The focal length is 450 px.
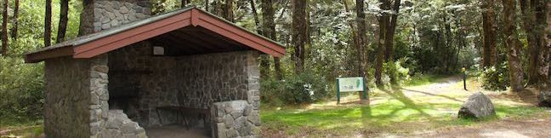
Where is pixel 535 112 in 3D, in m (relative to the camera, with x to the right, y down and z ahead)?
(6.24, 1.05, 10.73)

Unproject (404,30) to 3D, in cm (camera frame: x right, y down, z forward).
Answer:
(828, -249, 2869)

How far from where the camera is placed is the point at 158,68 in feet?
37.1

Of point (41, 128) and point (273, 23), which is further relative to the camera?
point (273, 23)

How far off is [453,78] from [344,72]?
31.7 feet

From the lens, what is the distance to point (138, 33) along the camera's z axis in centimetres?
736

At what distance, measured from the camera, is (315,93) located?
14.8 metres

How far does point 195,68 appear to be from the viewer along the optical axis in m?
10.9

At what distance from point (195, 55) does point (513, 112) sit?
7.83 metres

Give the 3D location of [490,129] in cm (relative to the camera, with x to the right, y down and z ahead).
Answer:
(423, 120, 880)

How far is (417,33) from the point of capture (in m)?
31.0

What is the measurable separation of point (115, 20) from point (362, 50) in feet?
28.0

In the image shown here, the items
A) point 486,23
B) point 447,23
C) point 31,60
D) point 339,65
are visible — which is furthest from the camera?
point 447,23

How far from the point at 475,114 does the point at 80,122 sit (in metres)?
8.00

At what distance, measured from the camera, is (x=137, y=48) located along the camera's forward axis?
1097cm

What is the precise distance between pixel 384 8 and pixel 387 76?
116 inches

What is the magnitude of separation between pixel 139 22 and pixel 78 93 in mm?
1629

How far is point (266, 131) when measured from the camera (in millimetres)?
9695

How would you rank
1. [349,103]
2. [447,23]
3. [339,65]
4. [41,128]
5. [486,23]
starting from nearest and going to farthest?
1. [41,128]
2. [349,103]
3. [486,23]
4. [339,65]
5. [447,23]

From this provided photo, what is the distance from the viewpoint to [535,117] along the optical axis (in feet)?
33.2

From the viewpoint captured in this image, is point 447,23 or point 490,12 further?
point 447,23

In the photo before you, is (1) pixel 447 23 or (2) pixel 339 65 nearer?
(2) pixel 339 65

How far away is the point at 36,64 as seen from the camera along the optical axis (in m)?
14.4
